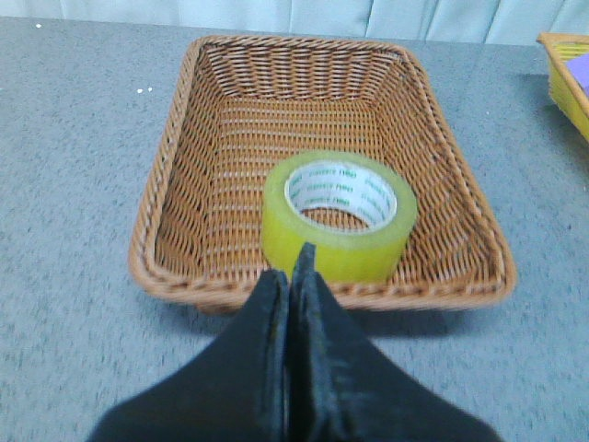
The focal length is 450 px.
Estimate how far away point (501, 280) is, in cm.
28.0
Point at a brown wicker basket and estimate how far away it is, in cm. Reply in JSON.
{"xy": [259, 100], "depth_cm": 50.8}
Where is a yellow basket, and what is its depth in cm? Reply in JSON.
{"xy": [563, 46], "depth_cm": 54.8}
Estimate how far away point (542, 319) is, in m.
0.34
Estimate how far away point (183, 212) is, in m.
0.34
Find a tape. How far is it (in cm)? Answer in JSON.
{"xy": [351, 183], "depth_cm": 35.7}
